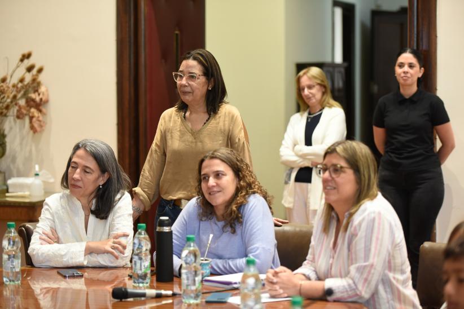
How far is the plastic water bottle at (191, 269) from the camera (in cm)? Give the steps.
Edges: (191, 234), (191, 304)
Actual size across the view ≈ 23.9 cm
Size in pixels = 304 − 234 = 70 px
Focal length ≈ 1080 px
Depth = focal length × actual size ÷ size in pixels = 1080 × 23.9 ÷ 70 = 368.7 cm
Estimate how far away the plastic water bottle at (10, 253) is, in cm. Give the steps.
Edges: (11, 222), (11, 284)
Actual size across the view ≈ 24.6 cm
Size in pixels = 284 − 222 = 62 px
Depth = focal length × actual size ÷ size in pixels = 1080 × 24.6 ÷ 62 = 428.5 cm
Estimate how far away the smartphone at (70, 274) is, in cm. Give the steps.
Edges: (58, 274), (82, 273)
Actual size across the view ≈ 10.1 cm
Size in pixels = √((82 − 58)² + (274 − 273)²) = 24 px
Depth = focal length × actual size ÷ size in pixels = 1080 × 10.1 ÷ 24 = 454.5 cm
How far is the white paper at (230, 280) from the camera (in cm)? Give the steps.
Edges: (203, 283), (265, 275)
Actual size across the view ≈ 24.0 cm
Size in pixels = √((265 − 203)² + (283 − 275)²) = 63 px
Depth = focal length × actual size ÷ size in pixels = 1080 × 24.0 ÷ 63 = 411.4 cm
